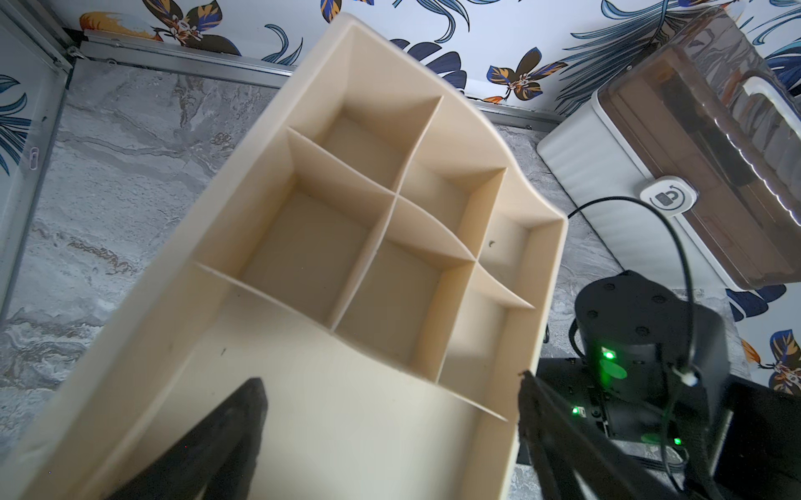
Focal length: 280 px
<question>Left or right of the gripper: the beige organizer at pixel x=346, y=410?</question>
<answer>left</answer>
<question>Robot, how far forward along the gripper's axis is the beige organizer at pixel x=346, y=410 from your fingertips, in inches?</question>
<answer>0.9</answer>
